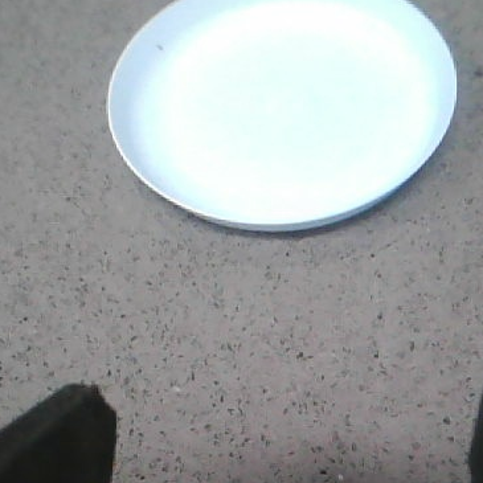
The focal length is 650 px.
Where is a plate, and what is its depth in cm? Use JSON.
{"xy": [267, 113], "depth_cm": 35.9}
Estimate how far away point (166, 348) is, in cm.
29.4
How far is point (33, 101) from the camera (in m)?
0.375
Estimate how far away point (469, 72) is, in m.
0.366
